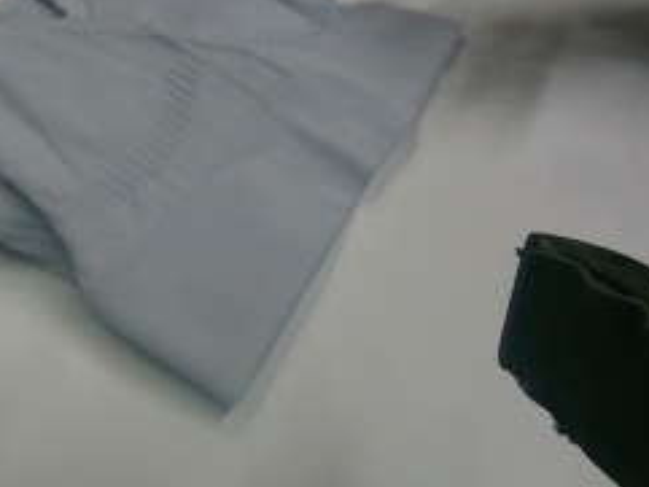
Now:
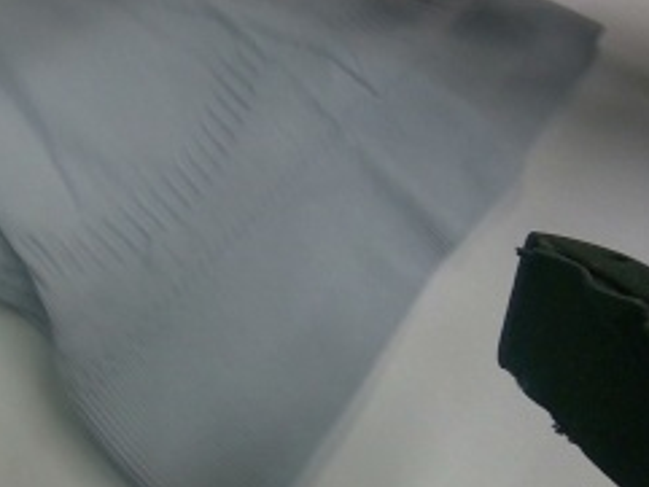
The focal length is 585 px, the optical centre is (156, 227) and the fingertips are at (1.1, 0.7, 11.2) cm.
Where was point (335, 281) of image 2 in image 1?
[282, 206]
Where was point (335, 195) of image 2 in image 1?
[272, 149]
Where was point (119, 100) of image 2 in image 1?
[93, 103]
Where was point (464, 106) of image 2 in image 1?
[364, 82]
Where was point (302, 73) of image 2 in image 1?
[232, 69]
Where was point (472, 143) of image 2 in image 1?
[374, 106]
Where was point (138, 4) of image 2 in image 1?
[97, 36]
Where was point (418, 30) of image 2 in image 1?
[319, 37]
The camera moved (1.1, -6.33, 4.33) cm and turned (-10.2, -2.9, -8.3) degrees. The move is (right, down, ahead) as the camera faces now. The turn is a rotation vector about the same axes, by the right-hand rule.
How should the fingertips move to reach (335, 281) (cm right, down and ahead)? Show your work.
In image 1: (282, 206)
Lens distortion: small
With the camera's turn undone = (282, 206) rotated by (10.2, 2.9, 8.3) degrees = (326, 121)
Shift in y = 121 - 281 = -160 px
Pixels from centre = 121 - 227 = -106 px
Depth = (focal length × move down - pixels from centre × move ahead) / shift = (585 × (-6.33) - (-106) × 4.33) / (-160) = (-3703.05 - (-458.98)) / (-160) = -3244.07 / (-160) = 20.3 cm
Right of the camera = (x - centre x) × depth / focal length = (335 - 156) × 20.3 / 585 = 6.2 cm
Down from the camera = (y - centre y) × depth / focal length = (281 - 227) × 20.3 / 585 = 1.9 cm
From the fingertips = (right, down, depth) - fingertips = (6.2, 1.9, 20.3) - (1.1, 0.7, 11.2) = (5.1, 1.2, 9.1) cm
If I closed now, would that point be between the fingertips? no
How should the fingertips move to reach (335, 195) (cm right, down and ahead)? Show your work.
In image 1: (272, 149)
Lens distortion: small
With the camera's turn undone = (272, 149) rotated by (10.2, 2.9, 8.3) degrees = (327, 59)
Shift in y = 59 - 195 = -136 px
Pixels from centre = 59 - 227 = -168 px
Depth = (focal length × move down - pixels from centre × move ahead) / shift = (585 × (-6.33) - (-168) × 4.33) / (-136) = (-3703.05 - (-727.44)) / (-136) = -2975.61 / (-136) = 21.9 cm
Right of the camera = (x - centre x) × depth / focal length = (335 - 156) × 21.9 / 585 = 6.7 cm
Down from the camera = (y - centre y) × depth / focal length = (195 - 227) × 21.9 / 585 = -1.2 cm
From the fingertips = (right, down, depth) - fingertips = (6.7, -1.2, 21.9) - (1.1, 0.7, 11.2) = (5.6, -1.9, 10.7) cm
If I closed now, would that point be between the fingertips? no
